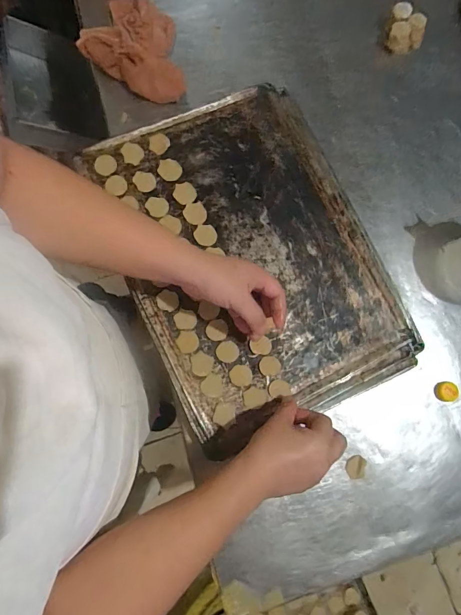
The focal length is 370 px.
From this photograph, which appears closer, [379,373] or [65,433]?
[65,433]

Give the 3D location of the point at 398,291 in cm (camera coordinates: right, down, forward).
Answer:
(25.8, -2.4, 57.2)

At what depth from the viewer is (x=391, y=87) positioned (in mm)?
649

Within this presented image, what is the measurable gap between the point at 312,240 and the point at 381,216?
148 mm

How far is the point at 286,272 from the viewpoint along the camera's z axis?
1.808ft

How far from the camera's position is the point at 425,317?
57.4 centimetres

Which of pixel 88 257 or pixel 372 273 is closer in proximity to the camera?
pixel 88 257

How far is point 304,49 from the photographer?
25.43 inches

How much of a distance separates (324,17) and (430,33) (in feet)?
0.669

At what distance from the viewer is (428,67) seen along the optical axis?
66.8cm

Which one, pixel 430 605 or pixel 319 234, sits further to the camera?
pixel 430 605

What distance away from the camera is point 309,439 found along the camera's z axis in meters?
0.423

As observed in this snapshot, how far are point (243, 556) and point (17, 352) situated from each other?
0.452 m

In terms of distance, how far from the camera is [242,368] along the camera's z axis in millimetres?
515

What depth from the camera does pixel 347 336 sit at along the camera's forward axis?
0.541m

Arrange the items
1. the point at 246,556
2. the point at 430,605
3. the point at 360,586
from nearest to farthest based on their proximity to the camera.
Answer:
the point at 246,556
the point at 360,586
the point at 430,605

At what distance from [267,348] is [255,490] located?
18.9cm

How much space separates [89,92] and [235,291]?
76.9 cm

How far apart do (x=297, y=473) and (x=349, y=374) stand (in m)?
0.175

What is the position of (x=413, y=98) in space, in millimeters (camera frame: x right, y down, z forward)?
(320, -366, 653)

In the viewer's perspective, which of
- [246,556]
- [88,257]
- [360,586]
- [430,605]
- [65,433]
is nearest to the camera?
[65,433]

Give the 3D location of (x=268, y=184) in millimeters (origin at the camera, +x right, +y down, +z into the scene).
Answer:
(58, -186, 563)

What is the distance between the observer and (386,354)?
0.539m
